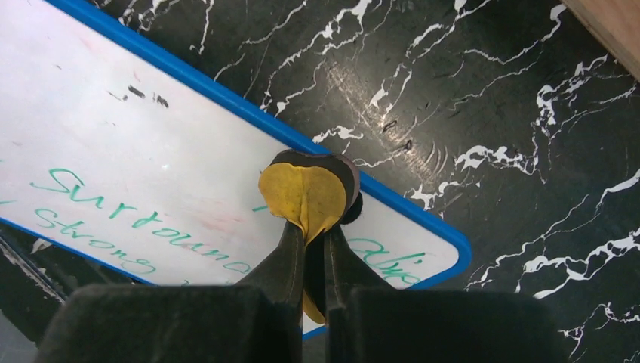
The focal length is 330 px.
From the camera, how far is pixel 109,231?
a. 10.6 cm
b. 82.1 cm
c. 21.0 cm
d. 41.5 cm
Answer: c
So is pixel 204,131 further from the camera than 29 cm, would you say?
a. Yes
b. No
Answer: b
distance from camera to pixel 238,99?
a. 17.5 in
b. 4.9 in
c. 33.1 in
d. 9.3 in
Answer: b
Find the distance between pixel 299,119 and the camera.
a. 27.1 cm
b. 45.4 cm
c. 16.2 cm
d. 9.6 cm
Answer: a
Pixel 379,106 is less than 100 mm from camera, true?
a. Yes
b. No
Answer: b
